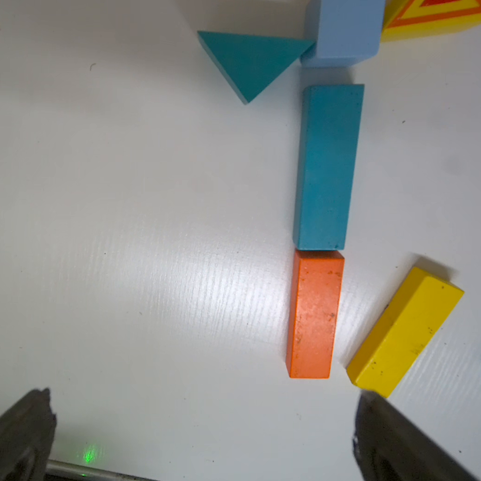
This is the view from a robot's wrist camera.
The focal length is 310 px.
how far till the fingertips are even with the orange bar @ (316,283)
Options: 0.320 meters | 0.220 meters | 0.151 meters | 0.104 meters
0.104 meters
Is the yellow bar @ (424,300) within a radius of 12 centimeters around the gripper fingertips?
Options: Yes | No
No
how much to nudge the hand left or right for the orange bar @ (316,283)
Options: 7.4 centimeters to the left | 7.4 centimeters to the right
7.4 centimeters to the right
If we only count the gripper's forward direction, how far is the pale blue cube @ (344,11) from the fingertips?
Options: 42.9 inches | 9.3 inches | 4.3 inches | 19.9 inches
4.3 inches
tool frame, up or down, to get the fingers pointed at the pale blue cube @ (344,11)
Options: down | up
up
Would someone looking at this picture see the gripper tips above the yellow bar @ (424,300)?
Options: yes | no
no
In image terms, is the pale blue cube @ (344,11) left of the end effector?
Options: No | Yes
No
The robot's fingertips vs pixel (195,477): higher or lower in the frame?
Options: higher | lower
higher
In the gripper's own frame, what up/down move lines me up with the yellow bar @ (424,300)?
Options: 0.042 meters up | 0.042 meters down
0.042 meters down
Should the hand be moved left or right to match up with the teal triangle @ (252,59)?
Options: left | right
right
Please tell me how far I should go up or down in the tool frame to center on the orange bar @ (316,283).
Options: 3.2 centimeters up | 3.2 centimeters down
3.2 centimeters down
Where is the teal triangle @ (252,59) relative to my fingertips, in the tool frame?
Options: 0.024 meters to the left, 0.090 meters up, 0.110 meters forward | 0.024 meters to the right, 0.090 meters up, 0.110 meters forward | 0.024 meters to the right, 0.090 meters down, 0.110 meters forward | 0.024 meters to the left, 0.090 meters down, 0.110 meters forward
0.024 meters to the right, 0.090 meters up, 0.110 meters forward
